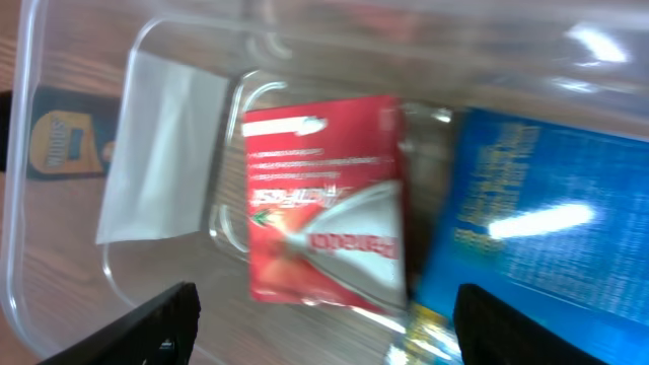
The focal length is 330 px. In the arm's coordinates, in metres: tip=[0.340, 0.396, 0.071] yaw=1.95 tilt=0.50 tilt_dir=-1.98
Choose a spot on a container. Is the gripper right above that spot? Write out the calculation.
Container: pixel (534, 60)
Where the gripper would land: (379, 237)
Gap right in the image ≈ 0.066 m
Gap up in the image ≈ 0.085 m
Image right, in the arm's axes = (cos(yaw), sin(yaw)) = (cos(1.95), sin(1.95)) = (-0.370, 0.929)
Image up, in the arm's axes = (-sin(yaw), cos(yaw)) = (-0.929, -0.370)
Move = gap right · image right + gap up · image up = 0.066 · (-0.370, 0.929) + 0.085 · (-0.929, -0.370) = (-0.103, 0.030) m
Goal = tip + move = (0.340, 0.396) + (-0.103, 0.030) = (0.237, 0.426) m
Distance to move = √((-0.103)² + 0.030²) = 0.107 m
Lined up (within 0.02 m)? 0.107 ≥ 0.02, so no
